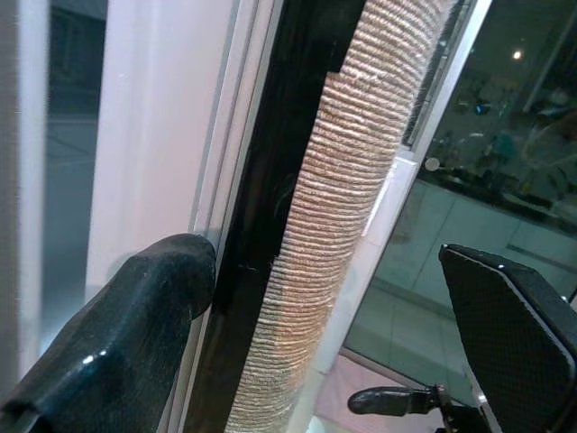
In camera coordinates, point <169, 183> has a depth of 10.0 centimetres.
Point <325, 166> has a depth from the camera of 8.1 centimetres.
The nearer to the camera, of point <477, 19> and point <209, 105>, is point <209, 105>.
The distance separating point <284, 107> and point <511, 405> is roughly 7.4 centimetres.
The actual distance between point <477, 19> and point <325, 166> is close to 97.1 centimetres.
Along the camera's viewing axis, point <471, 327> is 8.7 centimetres out.
